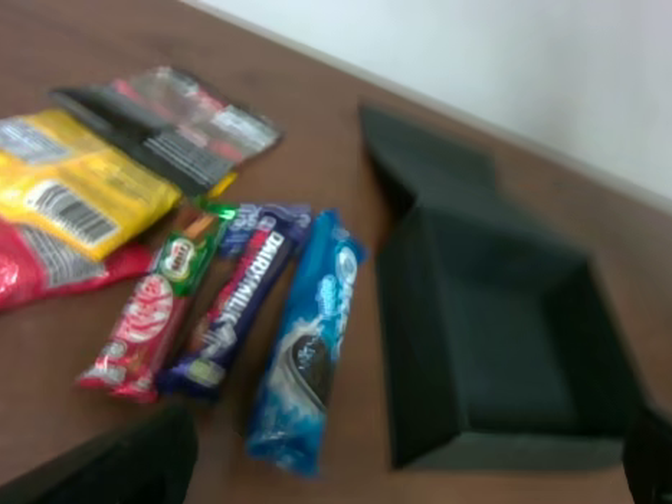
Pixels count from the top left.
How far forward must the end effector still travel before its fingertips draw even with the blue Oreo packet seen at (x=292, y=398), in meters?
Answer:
approximately 0.129 m
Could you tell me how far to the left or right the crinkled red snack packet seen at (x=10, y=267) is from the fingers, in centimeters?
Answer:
left by 19.7 cm
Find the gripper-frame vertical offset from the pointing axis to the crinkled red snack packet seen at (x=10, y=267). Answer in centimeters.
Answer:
down by 3.3 cm
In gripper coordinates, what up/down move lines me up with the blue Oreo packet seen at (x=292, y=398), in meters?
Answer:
down by 0.112 m
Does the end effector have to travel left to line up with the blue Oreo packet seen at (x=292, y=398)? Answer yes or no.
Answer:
yes
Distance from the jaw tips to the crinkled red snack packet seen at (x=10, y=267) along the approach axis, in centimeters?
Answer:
approximately 13.5 cm
